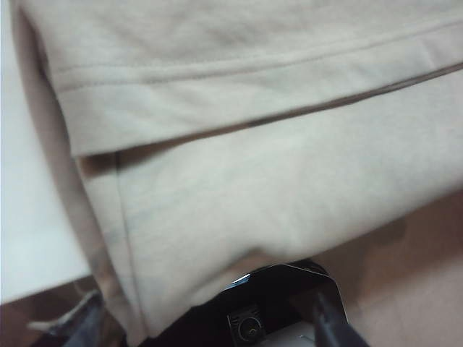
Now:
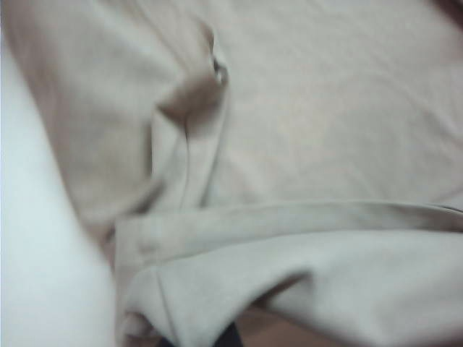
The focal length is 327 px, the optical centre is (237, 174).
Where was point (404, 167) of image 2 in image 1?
out of view
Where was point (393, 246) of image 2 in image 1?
out of view
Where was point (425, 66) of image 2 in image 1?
out of view
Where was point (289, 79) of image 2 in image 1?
out of view
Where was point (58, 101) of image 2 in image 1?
out of view
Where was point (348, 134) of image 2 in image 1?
out of view
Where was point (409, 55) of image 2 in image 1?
out of view
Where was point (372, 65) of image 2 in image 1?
out of view
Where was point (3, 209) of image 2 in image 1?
out of view
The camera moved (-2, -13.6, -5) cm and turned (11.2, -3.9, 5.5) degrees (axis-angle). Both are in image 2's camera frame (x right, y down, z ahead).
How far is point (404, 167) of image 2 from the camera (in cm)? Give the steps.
Match in image 1: out of view, so can't triangulate
Estimated depth ≈ 24.7 cm
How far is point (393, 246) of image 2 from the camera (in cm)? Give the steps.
Match in image 1: out of view, so can't triangulate
Estimated depth ≈ 19.8 cm
